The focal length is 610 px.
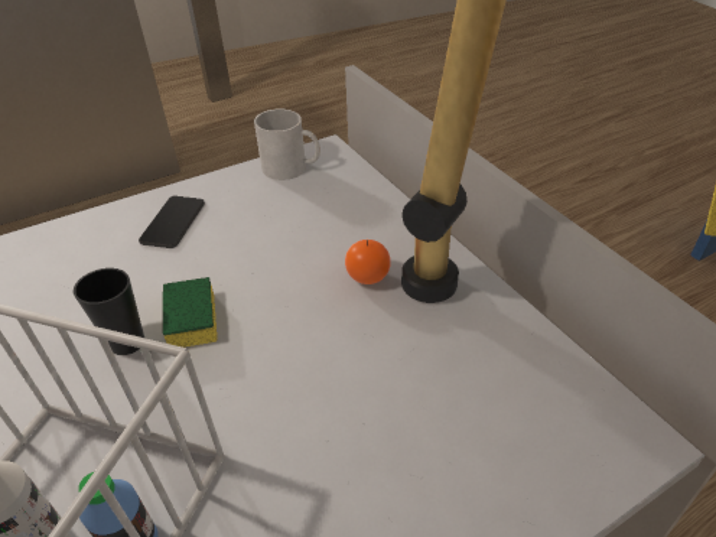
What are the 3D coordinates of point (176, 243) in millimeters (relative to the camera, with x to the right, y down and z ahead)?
(-309, -41, 1080)

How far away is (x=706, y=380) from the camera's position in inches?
29.20

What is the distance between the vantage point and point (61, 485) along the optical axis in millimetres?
742

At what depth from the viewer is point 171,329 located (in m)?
0.882

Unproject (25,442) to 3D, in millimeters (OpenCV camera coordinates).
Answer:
(-419, 221, 787)

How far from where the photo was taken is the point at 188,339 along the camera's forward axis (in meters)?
0.896

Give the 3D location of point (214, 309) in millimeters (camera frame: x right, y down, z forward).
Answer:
(-218, 65, 948)

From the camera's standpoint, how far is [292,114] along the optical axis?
48.33 inches

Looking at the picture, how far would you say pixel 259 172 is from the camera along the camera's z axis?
125.6 centimetres

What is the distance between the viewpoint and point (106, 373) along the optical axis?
0.873 metres

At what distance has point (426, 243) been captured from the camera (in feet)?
2.972

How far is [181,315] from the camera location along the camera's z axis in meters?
0.903
